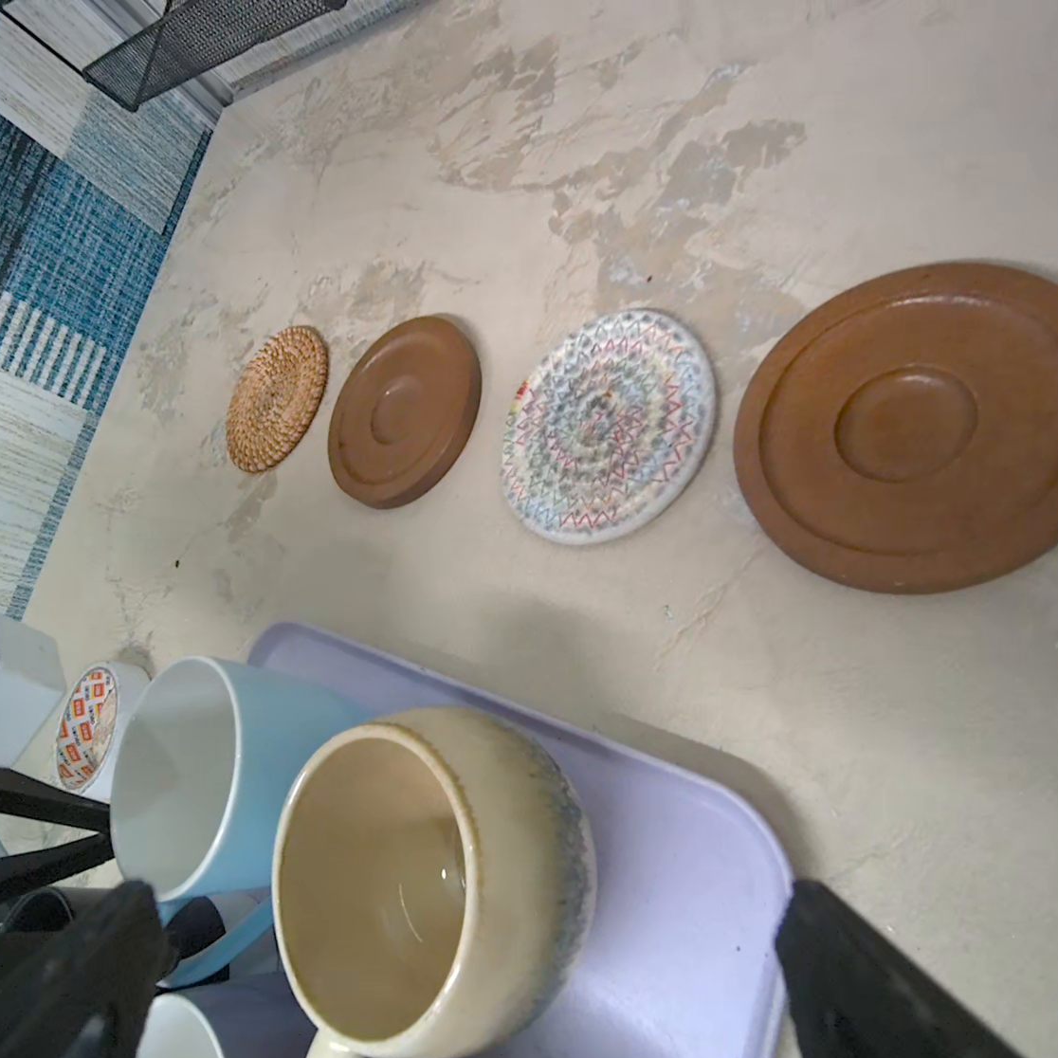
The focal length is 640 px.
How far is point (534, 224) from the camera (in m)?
0.366
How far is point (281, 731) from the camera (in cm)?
24.6
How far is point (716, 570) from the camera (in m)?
0.252
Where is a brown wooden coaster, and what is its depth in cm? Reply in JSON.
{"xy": [932, 428], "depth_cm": 21.6}
